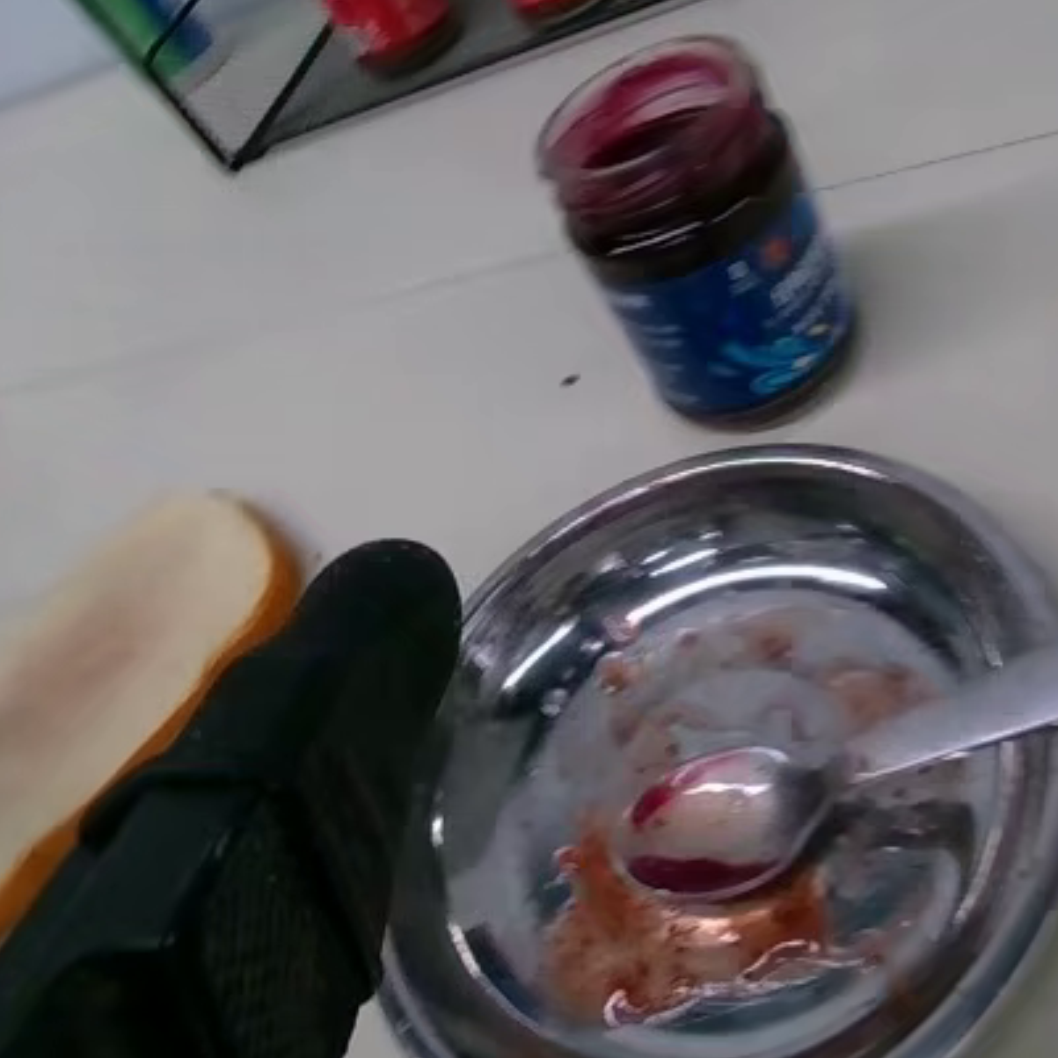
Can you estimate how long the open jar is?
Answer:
93 millimetres
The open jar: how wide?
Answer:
53 millimetres
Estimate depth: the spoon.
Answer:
206 millimetres
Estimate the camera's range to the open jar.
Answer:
231 millimetres
